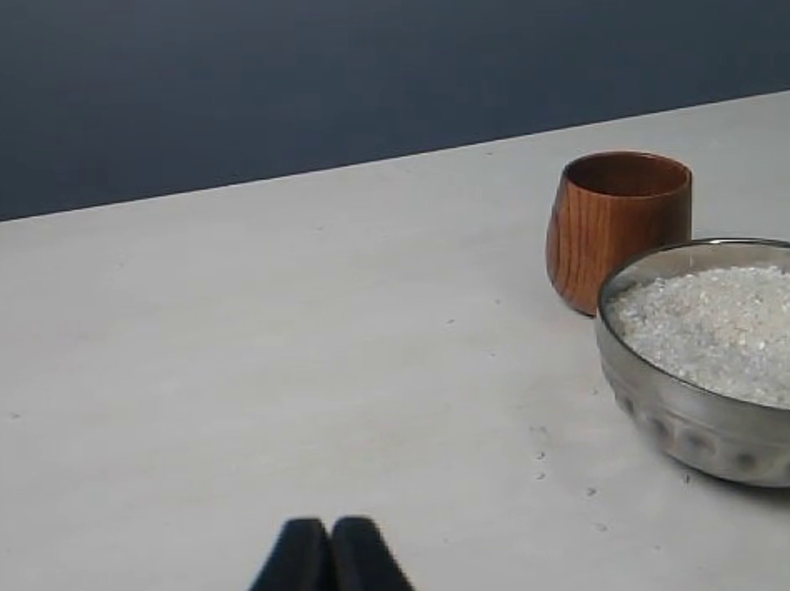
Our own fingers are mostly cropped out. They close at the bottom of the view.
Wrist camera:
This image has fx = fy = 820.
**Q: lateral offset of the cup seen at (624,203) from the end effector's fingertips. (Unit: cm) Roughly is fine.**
16 cm to the right.

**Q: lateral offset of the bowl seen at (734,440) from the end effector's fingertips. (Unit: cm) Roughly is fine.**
16 cm to the right.

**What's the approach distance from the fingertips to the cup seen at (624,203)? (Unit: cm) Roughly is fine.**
33 cm.

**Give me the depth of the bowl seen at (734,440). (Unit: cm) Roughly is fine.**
31 cm.

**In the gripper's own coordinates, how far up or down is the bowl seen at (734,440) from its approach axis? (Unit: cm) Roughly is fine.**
7 cm down.

